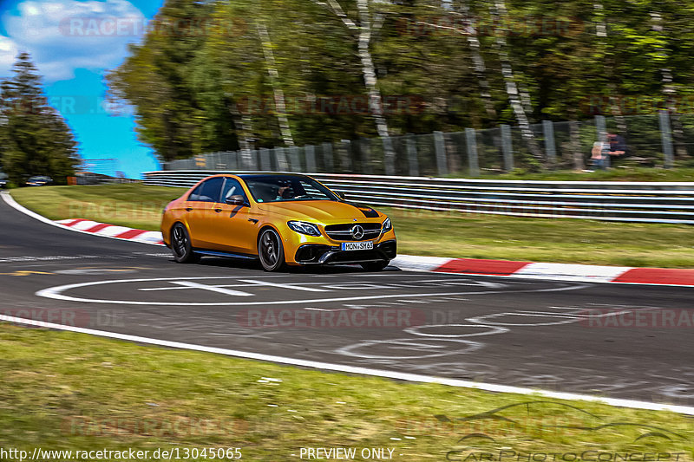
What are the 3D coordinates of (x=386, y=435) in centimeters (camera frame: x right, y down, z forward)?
(19, 96, 408)

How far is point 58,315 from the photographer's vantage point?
26.5 ft

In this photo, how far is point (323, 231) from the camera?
40.2 feet

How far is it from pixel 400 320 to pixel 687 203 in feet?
39.7

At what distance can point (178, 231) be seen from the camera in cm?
1456

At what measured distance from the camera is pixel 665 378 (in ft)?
18.3

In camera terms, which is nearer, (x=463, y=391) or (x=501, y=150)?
(x=463, y=391)

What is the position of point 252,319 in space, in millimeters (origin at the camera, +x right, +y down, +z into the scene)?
(-862, 811, 7938)

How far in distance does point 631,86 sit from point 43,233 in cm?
2012

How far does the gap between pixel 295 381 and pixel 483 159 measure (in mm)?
19673

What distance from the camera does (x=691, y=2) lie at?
27453mm

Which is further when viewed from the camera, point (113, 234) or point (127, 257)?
point (113, 234)

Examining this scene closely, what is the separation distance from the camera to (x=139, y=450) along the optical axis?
3.75m

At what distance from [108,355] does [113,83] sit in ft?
203

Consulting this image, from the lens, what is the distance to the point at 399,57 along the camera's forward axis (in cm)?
3200

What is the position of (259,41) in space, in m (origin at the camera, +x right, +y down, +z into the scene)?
(-4.03, -8.78, 40.06)

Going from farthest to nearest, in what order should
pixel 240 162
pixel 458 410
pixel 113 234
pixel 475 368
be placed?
pixel 240 162 > pixel 113 234 > pixel 475 368 > pixel 458 410

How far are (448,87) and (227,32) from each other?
12898 millimetres

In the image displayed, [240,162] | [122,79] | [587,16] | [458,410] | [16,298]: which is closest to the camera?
[458,410]

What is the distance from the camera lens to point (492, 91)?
33.2 meters

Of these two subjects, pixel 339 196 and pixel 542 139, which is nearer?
pixel 339 196

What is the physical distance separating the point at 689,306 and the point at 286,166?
1027 inches

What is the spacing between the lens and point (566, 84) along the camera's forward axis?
31719 millimetres
